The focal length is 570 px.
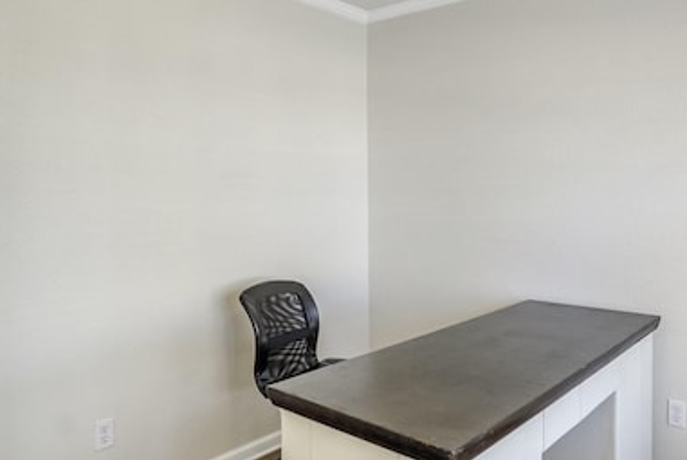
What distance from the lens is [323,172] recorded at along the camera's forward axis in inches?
136

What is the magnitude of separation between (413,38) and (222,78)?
121 cm

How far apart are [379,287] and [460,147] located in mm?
1060

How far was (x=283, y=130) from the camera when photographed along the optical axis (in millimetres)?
3220

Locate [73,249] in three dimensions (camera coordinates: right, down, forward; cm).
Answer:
(-107, 7, 249)

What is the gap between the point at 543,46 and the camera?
282 cm

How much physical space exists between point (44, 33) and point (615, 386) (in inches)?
103

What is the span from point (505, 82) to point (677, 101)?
0.89 metres

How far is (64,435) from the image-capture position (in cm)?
253

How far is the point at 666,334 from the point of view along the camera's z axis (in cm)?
248

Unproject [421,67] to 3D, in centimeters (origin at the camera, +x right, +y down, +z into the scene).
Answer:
(47, -98, 338)

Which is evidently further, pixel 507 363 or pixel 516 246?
pixel 516 246

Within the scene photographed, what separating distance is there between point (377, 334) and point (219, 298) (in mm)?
1162

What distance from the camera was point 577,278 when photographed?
9.03 ft

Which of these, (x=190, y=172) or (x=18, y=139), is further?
(x=190, y=172)

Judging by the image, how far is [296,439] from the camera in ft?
5.43

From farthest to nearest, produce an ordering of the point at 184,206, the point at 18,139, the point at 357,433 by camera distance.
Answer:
the point at 184,206, the point at 18,139, the point at 357,433

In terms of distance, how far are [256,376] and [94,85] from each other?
4.67 feet

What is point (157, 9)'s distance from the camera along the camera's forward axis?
8.76 ft

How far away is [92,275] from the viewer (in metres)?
2.56

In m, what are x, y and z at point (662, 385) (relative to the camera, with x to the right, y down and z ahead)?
(1.46, 0.71, 2.51)

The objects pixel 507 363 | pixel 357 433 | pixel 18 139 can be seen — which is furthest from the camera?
pixel 18 139
